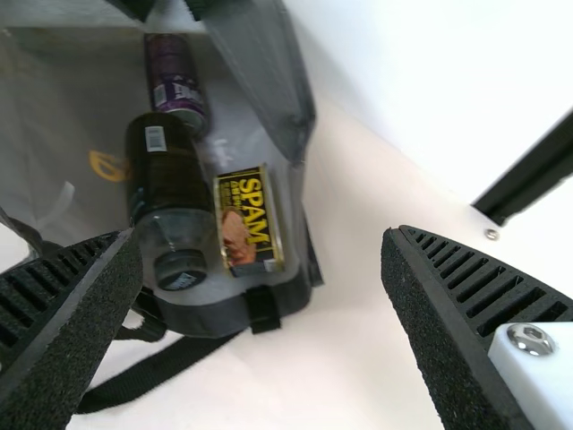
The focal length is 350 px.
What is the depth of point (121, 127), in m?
0.38
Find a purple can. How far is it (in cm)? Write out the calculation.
Position in the image: (177, 75)
Opposite edges: (149, 87), (198, 80)
Span in pixels = √((198 − 149)² + (87 − 80)²) = 49 px
True span ≈ 5.0 cm
Distance = focal length × true span / span in pixels = 350 × 5.0 / 49 = 35.7 cm
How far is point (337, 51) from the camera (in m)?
0.42
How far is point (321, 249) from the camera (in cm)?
35.1
